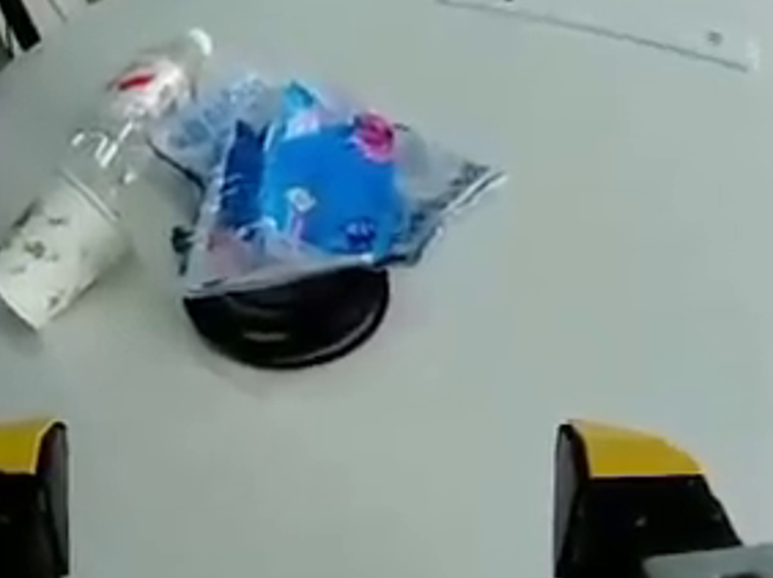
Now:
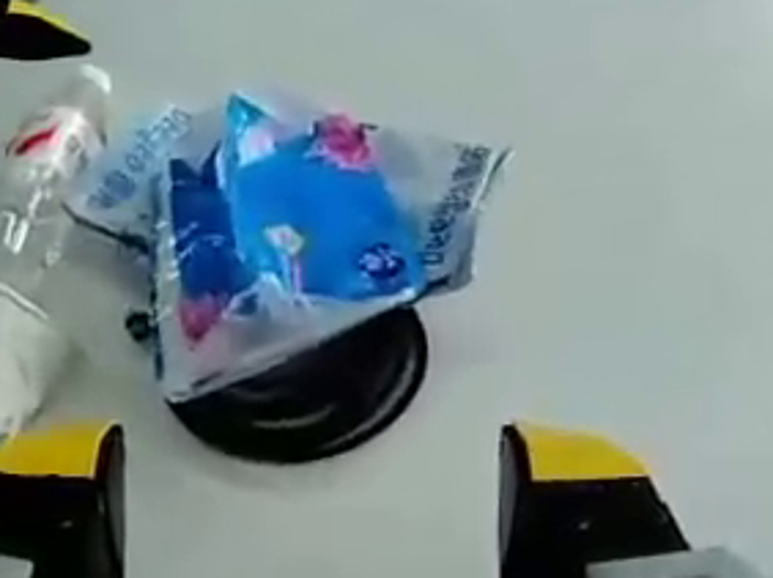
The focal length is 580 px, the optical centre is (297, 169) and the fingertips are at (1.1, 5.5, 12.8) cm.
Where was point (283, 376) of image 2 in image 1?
[270, 299]
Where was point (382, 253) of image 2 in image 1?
[362, 224]
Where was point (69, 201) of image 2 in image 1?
[153, 136]
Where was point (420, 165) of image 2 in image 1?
[428, 168]
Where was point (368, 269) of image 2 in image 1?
[348, 233]
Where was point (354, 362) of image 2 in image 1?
[322, 299]
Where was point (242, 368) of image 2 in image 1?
[239, 283]
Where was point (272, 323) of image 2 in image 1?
[265, 254]
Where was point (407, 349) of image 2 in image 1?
[372, 299]
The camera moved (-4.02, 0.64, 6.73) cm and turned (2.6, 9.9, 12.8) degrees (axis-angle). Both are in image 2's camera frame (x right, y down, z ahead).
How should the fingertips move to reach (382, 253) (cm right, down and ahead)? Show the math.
Same point in image 1: (362, 224)
Lens distortion: small
Corrected for the turn = (362, 224) rotated by (-2.6, -9.9, -12.8) degrees = (276, 245)
Parallax in x = 276 - 382 = -106 px
Pixels from centre = 276 - 297 = -21 px
Depth = (focal length · move right - pixels from centre · move ahead) / parallax = (580 · (-4.02) - (-21) · 6.73) / (-106) = (-2331.6 - (-141.33)) / (-106) = -2190.27 / (-106) = 20.7 cm
Right of the camera = (x - centre x) · depth / focal length = (382 - 297) · 20.7 / 580 = 3.0 cm
Down from the camera = (y - centre y) · depth / focal length = (253 - 169) · 20.7 / 580 = 3.0 cm
Offset = (right, down, depth) - fingertips = (3.0, 3.0, 20.7) - (1.1, 5.5, 12.8) = (1.9, -2.5, 7.9) cm
Between the fingers? no
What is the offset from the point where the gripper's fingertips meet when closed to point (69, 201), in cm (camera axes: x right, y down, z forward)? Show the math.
Same point in image 1: (153, 136)
Lens distortion: too large to triangulate
Estimated depth ≈ 29.9 cm
Right of the camera ≈ -12.4 cm
Down from the camera ≈ 1.7 cm
Offset = (right, down, depth) - fingertips = (-12.4, 1.7, 29.9) - (1.1, 5.5, 12.8) = (-13.5, -3.8, 17.1) cm
Between the fingers? no
